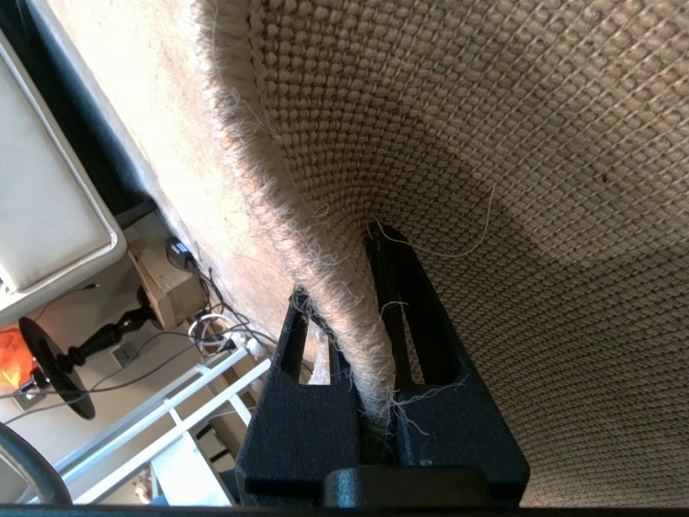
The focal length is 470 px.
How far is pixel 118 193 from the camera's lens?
138.9 centimetres

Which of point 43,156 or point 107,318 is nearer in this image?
point 43,156

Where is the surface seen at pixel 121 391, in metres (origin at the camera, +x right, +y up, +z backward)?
(-0.889, -0.531, -1.792)

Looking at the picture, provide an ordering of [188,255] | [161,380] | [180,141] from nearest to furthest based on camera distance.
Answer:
[180,141] < [188,255] < [161,380]

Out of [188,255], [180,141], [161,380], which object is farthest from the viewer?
[161,380]

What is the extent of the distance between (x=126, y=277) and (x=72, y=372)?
41.7 cm

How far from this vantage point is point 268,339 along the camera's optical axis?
113.3 cm

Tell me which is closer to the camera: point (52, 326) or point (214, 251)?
point (214, 251)

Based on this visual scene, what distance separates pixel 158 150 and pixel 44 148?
376mm

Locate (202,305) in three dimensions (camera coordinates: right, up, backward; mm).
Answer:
(-440, -147, -1416)

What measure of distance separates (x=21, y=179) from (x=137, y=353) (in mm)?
983

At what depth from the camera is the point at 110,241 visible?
1172 mm

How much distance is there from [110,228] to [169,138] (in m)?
0.450

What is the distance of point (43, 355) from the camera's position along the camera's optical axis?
4.854ft

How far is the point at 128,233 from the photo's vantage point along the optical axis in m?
1.308

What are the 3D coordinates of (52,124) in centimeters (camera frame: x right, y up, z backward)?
(-73.5, 33.6, -112.7)

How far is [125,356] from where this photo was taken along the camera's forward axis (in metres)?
1.834

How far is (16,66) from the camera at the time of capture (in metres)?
1.102

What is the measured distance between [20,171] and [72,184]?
11.6 centimetres

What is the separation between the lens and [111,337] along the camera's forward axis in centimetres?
165.6

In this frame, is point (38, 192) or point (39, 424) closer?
point (38, 192)

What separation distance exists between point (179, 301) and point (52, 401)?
0.737m

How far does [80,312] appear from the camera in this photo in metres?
1.716
